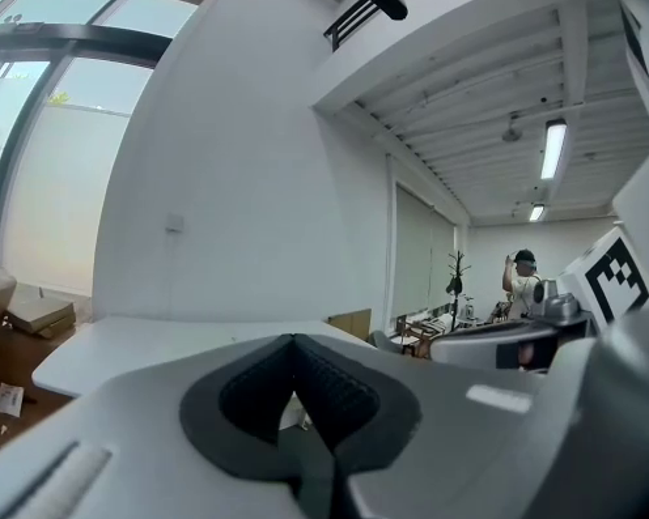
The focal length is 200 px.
Query: Say which is nearer to the lens: the spot at 130,273 or the spot at 246,245.
Result: spot at 130,273
Query: closer one? the spot at 187,322 / the spot at 334,141
Result: spot at 187,322
Query: Which of the two, the spot at 374,284 or the spot at 293,109, is further from the camera?
Result: spot at 374,284
Query: How far apart, point to point, are the spot at 130,273 and the spot at 246,245, in cm? Round it. Number only.
Result: 64
Query: The spot at 330,209 is how far from the spot at 187,322, in cm? Round it. Number only.
Result: 125
